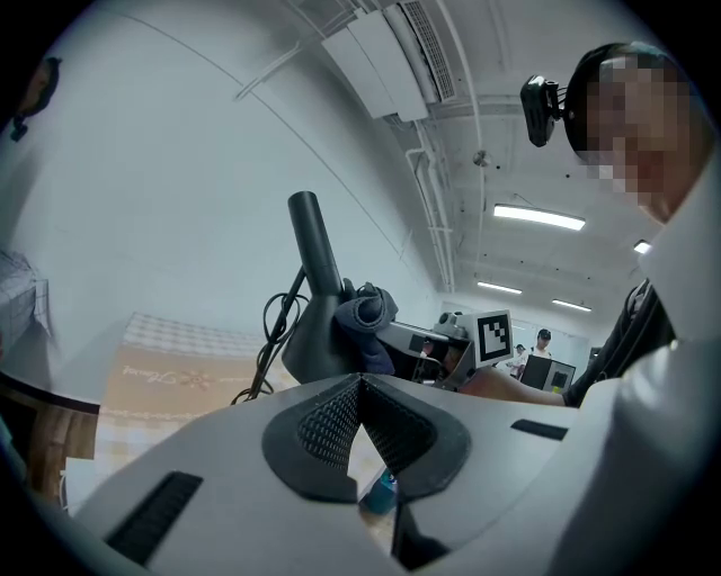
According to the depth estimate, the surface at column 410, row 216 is 2.73 metres from the camera.
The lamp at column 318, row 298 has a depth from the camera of 0.21 metres.
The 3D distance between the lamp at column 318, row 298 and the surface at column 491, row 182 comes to 3.30 metres.
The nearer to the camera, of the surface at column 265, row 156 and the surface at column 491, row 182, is the surface at column 265, row 156.
